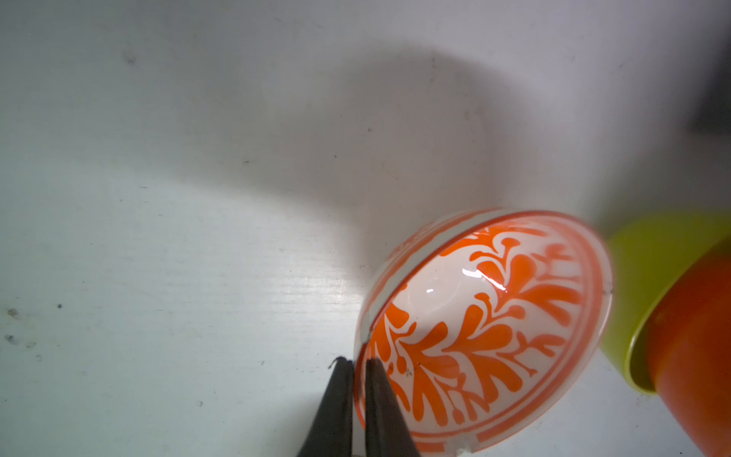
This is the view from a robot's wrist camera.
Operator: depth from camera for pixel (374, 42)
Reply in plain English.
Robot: Pixel (374, 42) lies at roughly 10.6 cm from the camera.
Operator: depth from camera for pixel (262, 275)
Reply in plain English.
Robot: Pixel (262, 275) lies at roughly 13.3 cm from the camera.
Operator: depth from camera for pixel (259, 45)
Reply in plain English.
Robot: Pixel (259, 45) lies at roughly 10.0 cm from the camera.
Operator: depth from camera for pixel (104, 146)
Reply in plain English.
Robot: Pixel (104, 146) lies at roughly 10.2 cm from the camera.
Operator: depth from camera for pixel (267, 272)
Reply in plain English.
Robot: Pixel (267, 272) lies at roughly 13.3 cm from the camera.
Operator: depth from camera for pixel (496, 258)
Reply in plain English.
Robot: Pixel (496, 258) lies at roughly 13.9 cm from the camera.
